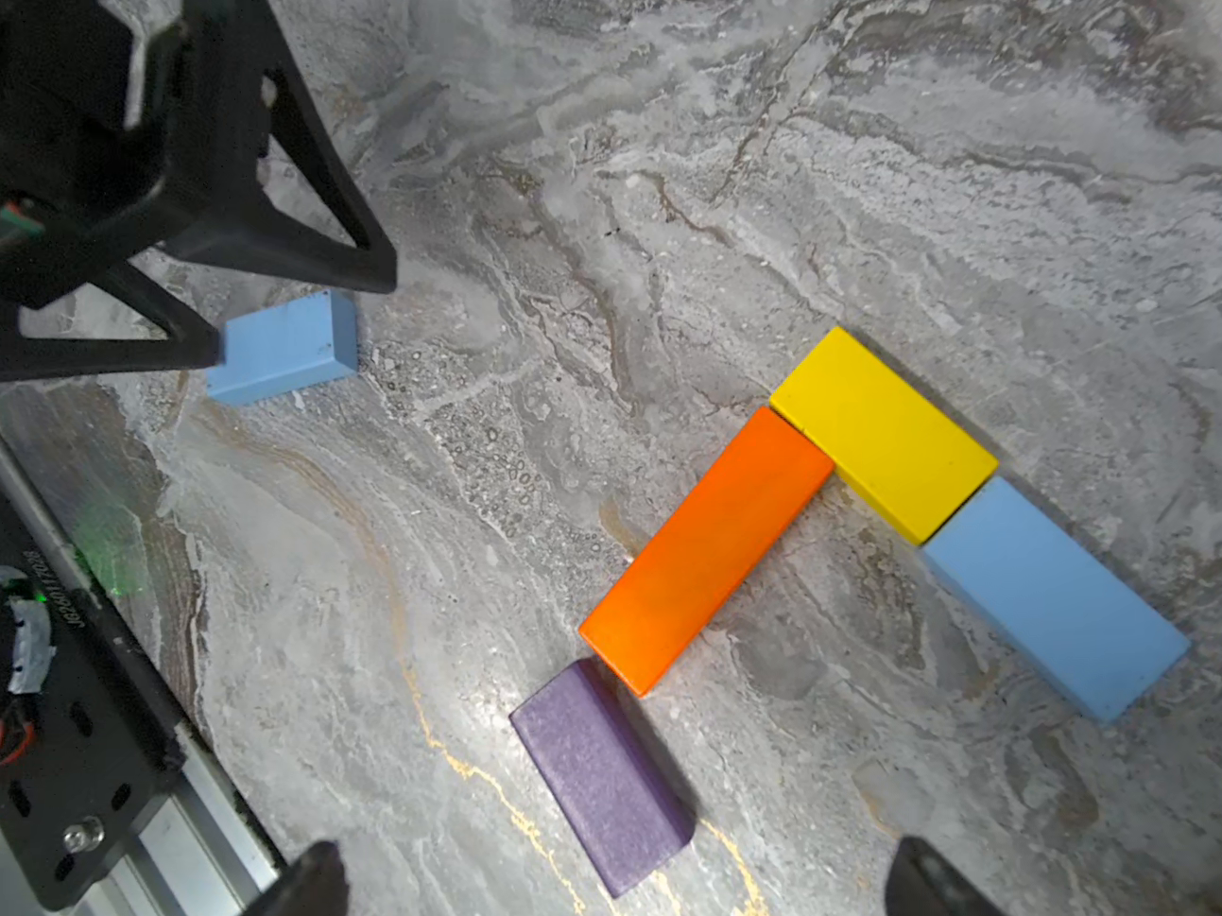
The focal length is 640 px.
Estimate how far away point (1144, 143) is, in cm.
19.8
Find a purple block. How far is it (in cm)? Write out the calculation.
Pixel: (634, 826)
Edges: (558, 803), (644, 749)
Span in the image = √((644 - 558)² + (803 - 749)²) = 102 px
True span ≈ 3.1 cm
Depth = focal length × true span / span in the image = 640 × 3.1 / 102 = 19.5 cm
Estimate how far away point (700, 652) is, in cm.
20.8
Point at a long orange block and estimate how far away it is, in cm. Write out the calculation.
Pixel: (773, 468)
Edges: (609, 666), (800, 433)
Span in the image = √((800 - 609)² + (666 - 433)²) = 301 px
True span ≈ 9.0 cm
Depth = focal length × true span / span in the image = 640 × 9.0 / 301 = 19.1 cm
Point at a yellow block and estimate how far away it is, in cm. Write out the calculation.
Pixel: (905, 456)
Edges: (803, 361), (959, 506)
Span in the image = √((959 - 803)² + (506 - 361)²) = 213 px
True span ≈ 6.0 cm
Depth = focal length × true span / span in the image = 640 × 6.0 / 213 = 18.0 cm
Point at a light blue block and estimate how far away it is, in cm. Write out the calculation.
Pixel: (1006, 559)
Edges: (1012, 643), (1093, 557)
Span in the image = √((1093 - 1012)² + (643 - 557)²) = 118 px
True span ≈ 3.0 cm
Depth = focal length × true span / span in the image = 640 × 3.0 / 118 = 16.3 cm
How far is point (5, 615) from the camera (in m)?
0.25
